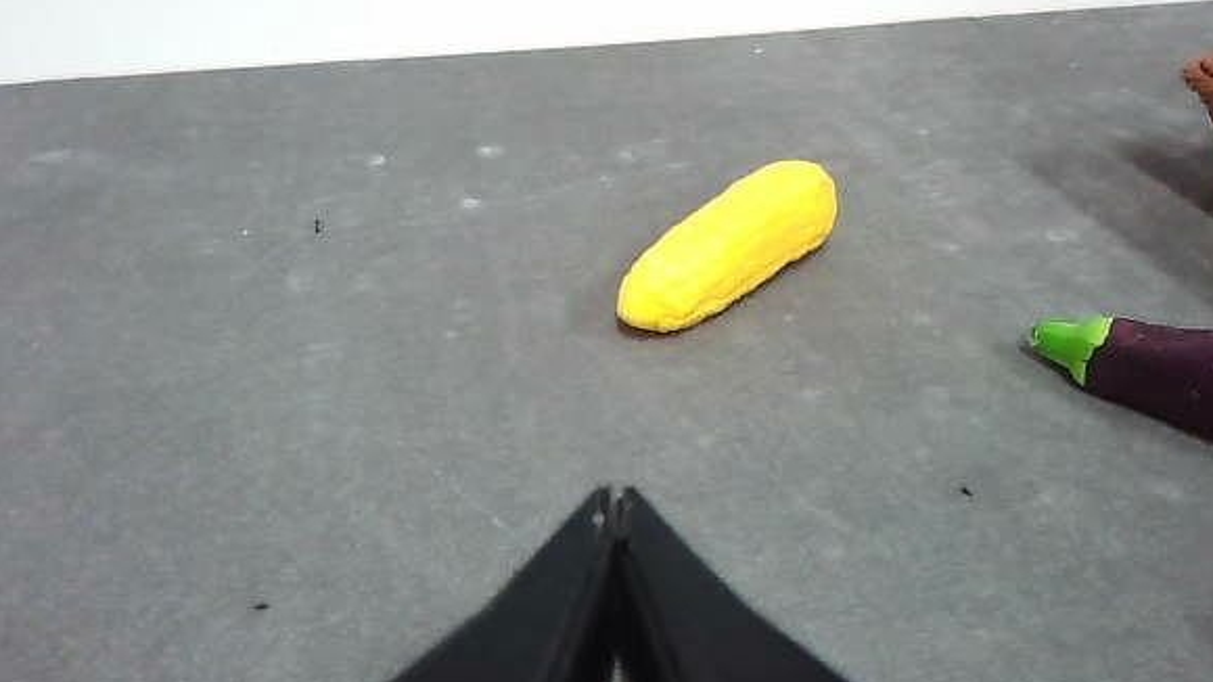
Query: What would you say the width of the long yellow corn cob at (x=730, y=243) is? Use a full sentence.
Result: In reality, the long yellow corn cob at (x=730, y=243) is 1.6 in wide.
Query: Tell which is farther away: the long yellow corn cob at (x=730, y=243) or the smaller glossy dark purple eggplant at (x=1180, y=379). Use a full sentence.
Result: When the long yellow corn cob at (x=730, y=243) and the smaller glossy dark purple eggplant at (x=1180, y=379) are compared by camera distance, the farther is the long yellow corn cob.
